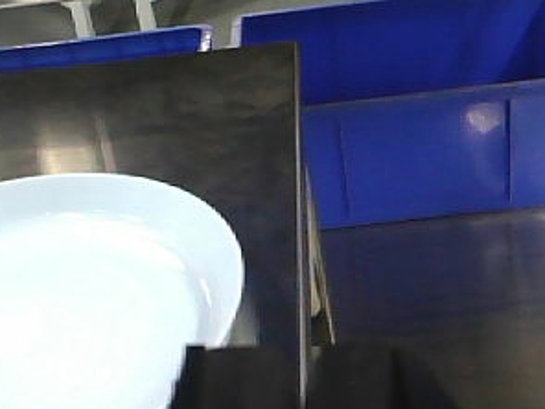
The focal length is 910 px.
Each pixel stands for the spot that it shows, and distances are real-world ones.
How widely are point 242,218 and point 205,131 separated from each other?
9.0 cm

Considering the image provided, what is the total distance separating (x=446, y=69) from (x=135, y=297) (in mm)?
1027

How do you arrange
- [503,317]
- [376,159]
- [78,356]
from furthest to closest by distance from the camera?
[376,159] → [503,317] → [78,356]

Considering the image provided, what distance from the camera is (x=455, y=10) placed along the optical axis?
126.5cm

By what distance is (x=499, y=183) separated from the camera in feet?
3.658

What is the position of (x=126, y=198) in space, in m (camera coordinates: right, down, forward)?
(-0.061, -0.003, 0.386)

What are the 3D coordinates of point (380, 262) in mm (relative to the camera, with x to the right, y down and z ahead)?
(129, 69, 1094)

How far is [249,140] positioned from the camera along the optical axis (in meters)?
0.452

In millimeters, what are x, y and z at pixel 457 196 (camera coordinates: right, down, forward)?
(230, -11, 1130)

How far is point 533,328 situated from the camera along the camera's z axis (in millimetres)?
940

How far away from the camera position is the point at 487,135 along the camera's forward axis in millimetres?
1074

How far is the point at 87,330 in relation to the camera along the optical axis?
33.6 cm

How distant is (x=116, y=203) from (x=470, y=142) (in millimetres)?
758

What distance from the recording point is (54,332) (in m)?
0.338

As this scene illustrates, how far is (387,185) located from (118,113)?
659 mm

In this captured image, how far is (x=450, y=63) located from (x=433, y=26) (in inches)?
2.35

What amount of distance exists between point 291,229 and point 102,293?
0.080 meters

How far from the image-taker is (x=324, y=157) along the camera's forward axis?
109.7 centimetres

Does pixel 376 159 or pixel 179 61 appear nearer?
pixel 179 61

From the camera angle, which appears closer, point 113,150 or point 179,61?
point 113,150

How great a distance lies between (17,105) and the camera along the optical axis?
20.91 inches

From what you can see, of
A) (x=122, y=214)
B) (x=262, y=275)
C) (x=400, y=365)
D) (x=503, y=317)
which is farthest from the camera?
(x=503, y=317)

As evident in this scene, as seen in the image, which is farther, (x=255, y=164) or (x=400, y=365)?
(x=255, y=164)
